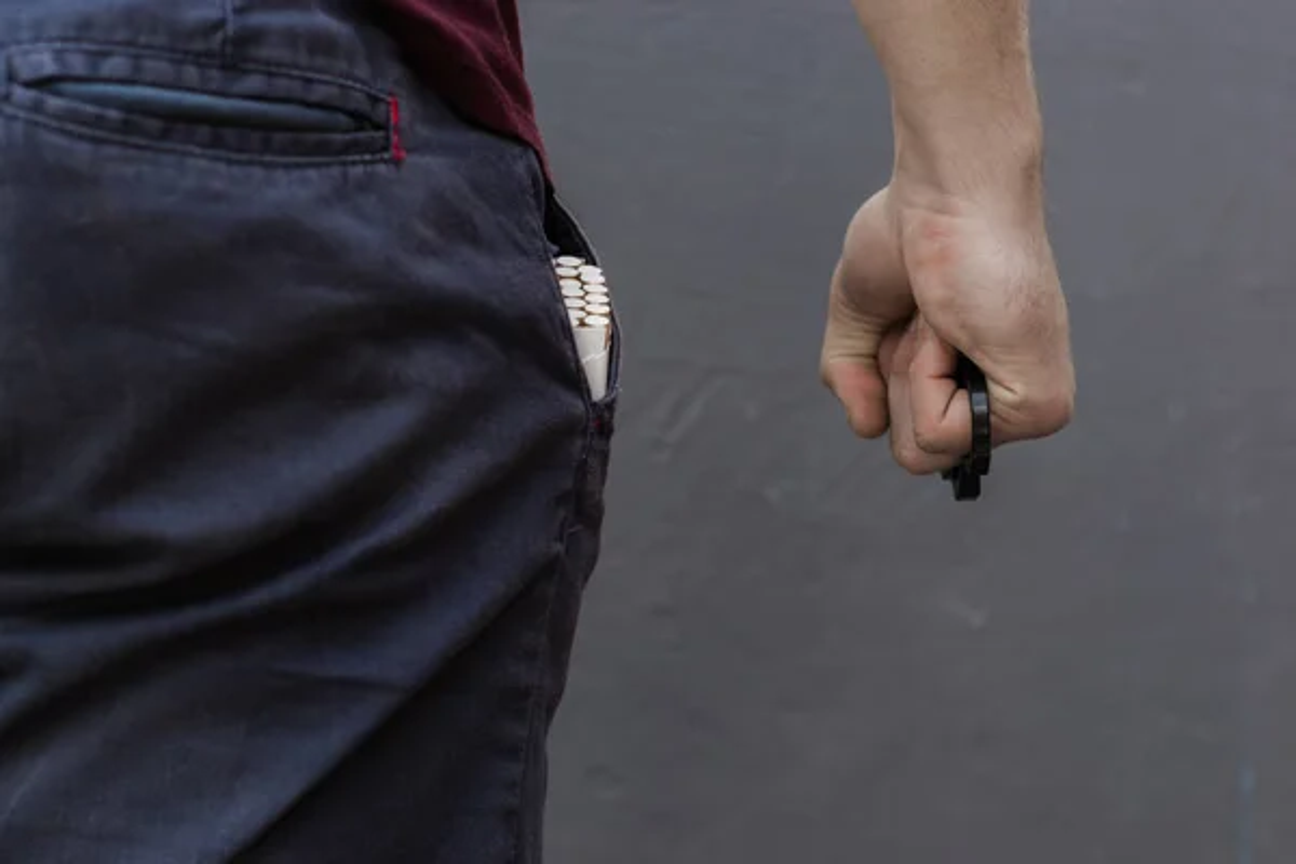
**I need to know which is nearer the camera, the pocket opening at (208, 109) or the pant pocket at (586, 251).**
The pocket opening

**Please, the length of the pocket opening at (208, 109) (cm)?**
12.6 cm

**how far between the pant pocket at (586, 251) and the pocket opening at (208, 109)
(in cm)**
20.0 cm

